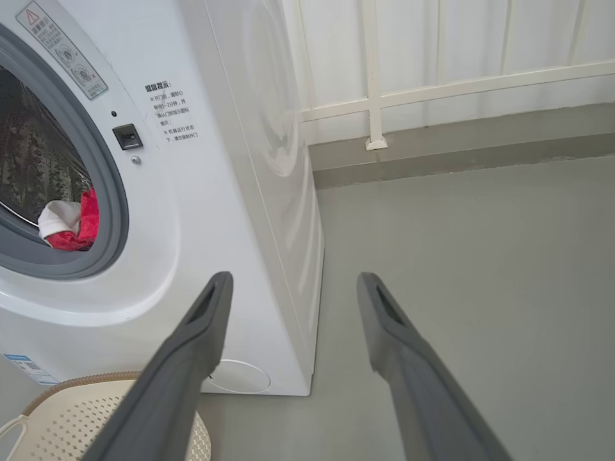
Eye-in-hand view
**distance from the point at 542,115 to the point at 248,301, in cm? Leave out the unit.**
113.1

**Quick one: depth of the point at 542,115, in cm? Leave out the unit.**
102.2

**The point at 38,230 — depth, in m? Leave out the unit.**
0.452

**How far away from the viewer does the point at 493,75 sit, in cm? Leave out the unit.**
96.8

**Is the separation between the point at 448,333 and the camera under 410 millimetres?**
nope

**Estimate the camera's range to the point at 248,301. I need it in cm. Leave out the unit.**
36.9

